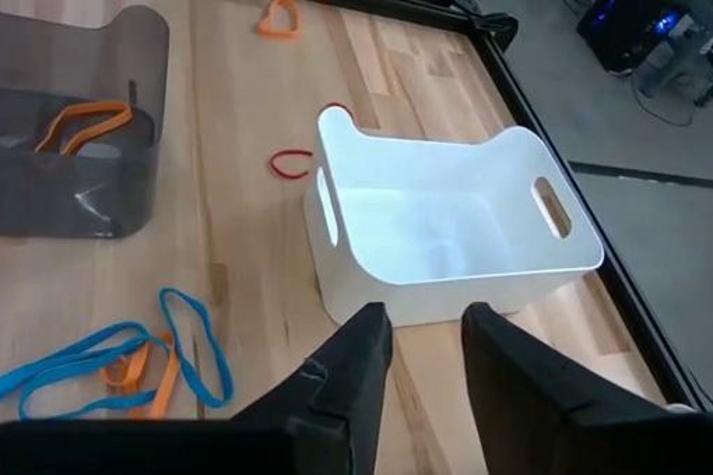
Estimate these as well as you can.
lateral/vertical alignment correction for the dark smoky translucent plastic basket located at (x=28, y=166)
=> 18.4 centimeters to the left and 1.7 centimeters up
how far is the white rectangular plastic basket located at (x=432, y=229) away from the gripper tips
=> 27.9 centimeters
how far in front of the tool tip is the dark smoky translucent plastic basket located at (x=28, y=166), along the approach
=> 12.0 centimeters
